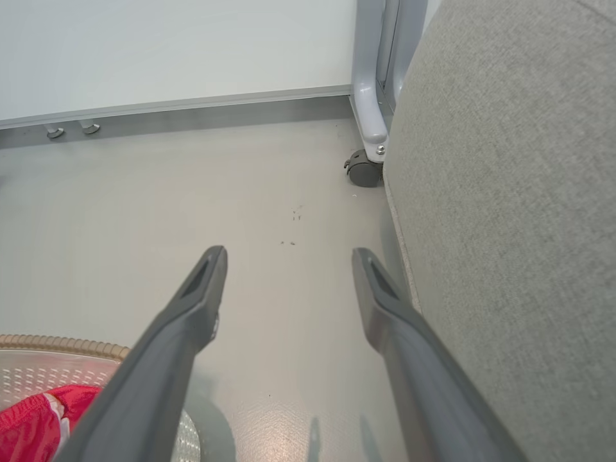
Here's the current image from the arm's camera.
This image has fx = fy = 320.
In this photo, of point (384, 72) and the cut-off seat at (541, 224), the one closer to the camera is the cut-off seat at (541, 224).
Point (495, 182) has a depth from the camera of 16.9 cm.
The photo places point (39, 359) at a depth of 26.2 cm.
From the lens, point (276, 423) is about 32.3 cm away.
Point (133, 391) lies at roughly 5.8 cm from the camera.
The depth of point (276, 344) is 37.3 cm.
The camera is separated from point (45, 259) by 45.7 cm.
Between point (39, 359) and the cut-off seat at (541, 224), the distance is 38.7 cm.
